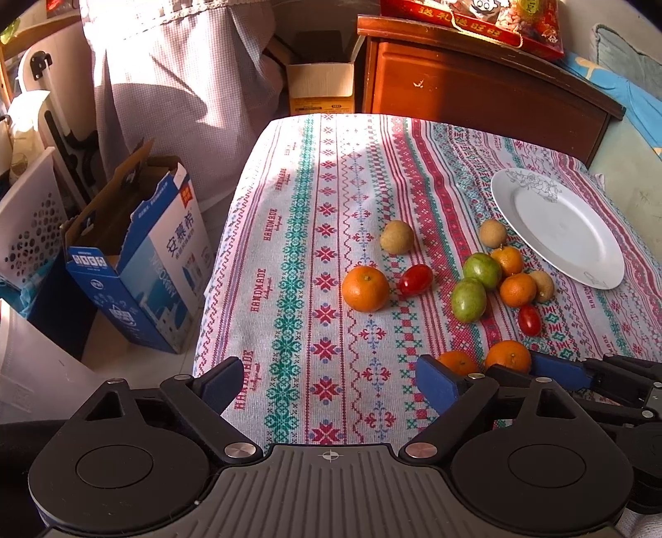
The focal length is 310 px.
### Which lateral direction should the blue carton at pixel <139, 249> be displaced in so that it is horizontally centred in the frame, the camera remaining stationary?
right

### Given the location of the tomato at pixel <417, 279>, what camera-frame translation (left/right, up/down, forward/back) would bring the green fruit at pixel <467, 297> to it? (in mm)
left 34, up 13, forward 18

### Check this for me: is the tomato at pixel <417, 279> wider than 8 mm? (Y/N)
Y

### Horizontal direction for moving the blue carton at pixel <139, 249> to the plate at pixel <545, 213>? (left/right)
right

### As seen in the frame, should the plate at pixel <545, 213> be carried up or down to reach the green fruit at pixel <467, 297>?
down

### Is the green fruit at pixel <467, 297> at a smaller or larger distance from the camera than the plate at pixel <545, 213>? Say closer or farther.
closer

